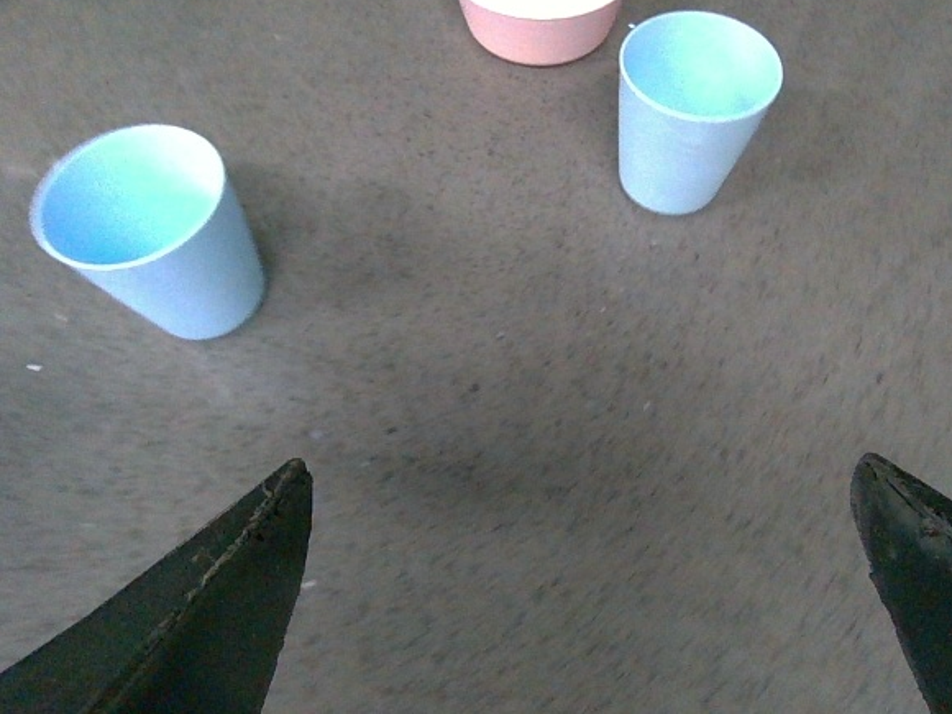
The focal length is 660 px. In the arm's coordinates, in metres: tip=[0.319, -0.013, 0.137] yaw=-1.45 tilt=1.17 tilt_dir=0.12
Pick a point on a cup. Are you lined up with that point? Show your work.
Cup: pixel (701, 74)
Where the gripper would land if it went straight down: (535, 681)
Error right in the picture ≈ 0.086 m
Error up in the picture ≈ 0.274 m
Picture right, in the arm's axes = (cos(yaw), sin(yaw)) = (cos(-1.45), sin(-1.45)) = (0.121, -0.993)
Picture up, in the arm's axes = (-sin(yaw), cos(yaw)) = (0.993, 0.121)
Move = error right × picture right + error up × picture up = 0.086 × (0.121, -0.993) + 0.274 × (0.993, 0.121) = (0.282, -0.052) m
Target = tip + move = (0.319, -0.013) + (0.282, -0.052) = (0.601, -0.065) m
Distance to move = √(0.282² + (-0.052)²) = 0.287 m
Lined up (within 0.02 m)? 0.287 ≥ 0.02, so no
